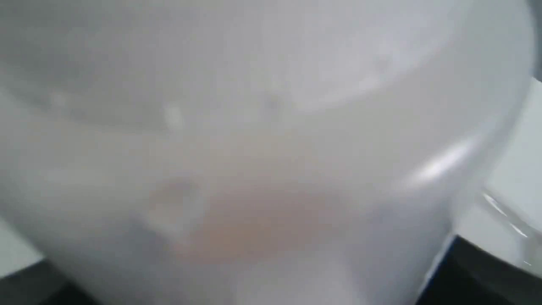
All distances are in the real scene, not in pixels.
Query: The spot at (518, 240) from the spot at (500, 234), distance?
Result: about 0.6 inches
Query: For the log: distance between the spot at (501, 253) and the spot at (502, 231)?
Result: about 0.8 inches
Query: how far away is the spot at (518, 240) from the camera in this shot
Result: about 12.5 inches
